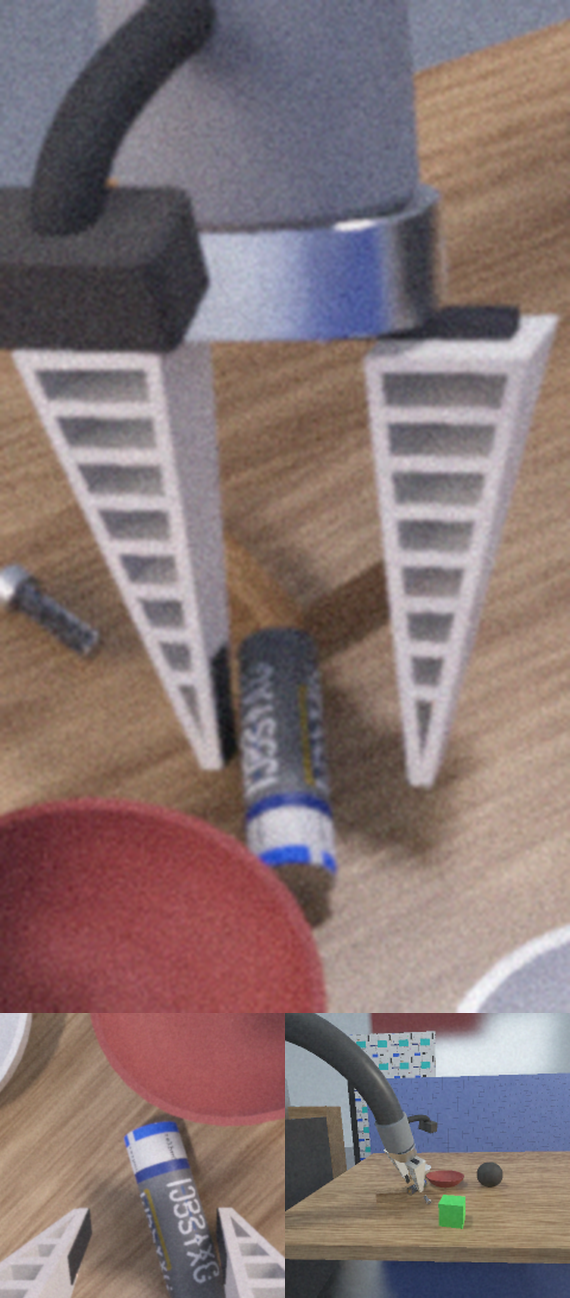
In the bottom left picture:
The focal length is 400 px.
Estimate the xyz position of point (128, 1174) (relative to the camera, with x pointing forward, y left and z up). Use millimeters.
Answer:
(170, 6, -8)

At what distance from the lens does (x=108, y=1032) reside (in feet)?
0.491

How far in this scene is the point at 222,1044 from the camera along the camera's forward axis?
0.158 m

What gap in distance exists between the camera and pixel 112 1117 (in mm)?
174

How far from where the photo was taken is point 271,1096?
140mm

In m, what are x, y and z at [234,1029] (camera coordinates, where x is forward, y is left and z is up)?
(0.157, -0.036, 0.049)

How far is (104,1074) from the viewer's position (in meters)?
0.177

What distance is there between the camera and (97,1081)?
17.8cm

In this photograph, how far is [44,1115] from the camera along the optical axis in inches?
7.27

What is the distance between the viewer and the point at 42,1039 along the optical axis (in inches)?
7.42

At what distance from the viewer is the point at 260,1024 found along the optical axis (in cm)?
15.4

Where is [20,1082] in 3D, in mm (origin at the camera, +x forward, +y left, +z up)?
(190, 54, 33)
